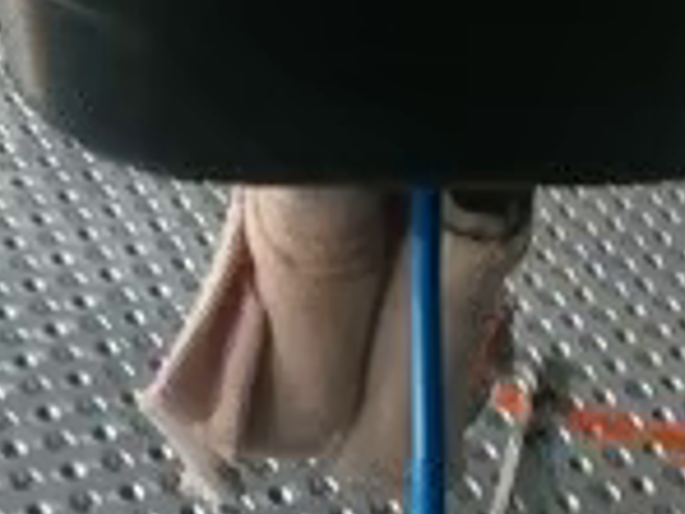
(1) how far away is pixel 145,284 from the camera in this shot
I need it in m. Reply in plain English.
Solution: The estimated depth of pixel 145,284 from the camera is 0.511 m.
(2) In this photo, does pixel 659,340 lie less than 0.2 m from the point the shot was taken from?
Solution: No.
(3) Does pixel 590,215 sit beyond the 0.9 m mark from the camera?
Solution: No.
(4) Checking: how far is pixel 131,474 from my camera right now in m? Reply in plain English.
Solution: From the look of it, pixel 131,474 is 0.423 m from the camera.
